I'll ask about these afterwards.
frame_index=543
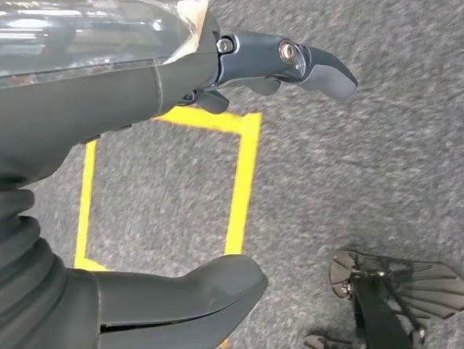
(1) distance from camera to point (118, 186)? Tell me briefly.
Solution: 42.2 cm from the camera.
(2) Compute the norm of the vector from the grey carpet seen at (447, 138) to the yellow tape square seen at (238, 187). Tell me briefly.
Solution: Somewhere around 18.7 cm.
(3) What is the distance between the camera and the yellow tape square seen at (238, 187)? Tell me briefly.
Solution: It's 33.4 cm away.
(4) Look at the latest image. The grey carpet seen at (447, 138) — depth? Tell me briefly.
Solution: 23.5 cm.
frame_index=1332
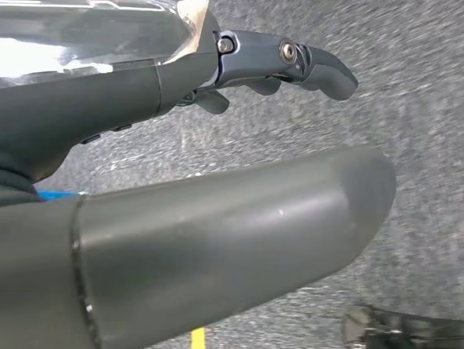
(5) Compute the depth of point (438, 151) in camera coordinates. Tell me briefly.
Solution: It's roughly 23.7 cm from the lens.
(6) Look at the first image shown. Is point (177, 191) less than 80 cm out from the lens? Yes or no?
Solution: Yes
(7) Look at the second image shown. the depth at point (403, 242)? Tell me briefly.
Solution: 25.4 cm.
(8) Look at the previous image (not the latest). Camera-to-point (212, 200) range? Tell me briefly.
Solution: 35.2 cm from the camera.
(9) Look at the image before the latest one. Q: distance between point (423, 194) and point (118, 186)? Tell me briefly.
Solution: Around 33.3 cm.
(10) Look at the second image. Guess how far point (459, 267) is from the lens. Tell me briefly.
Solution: I'd estimate 22.9 cm.
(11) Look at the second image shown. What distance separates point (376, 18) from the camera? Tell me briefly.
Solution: The camera is 27.3 cm from point (376, 18).
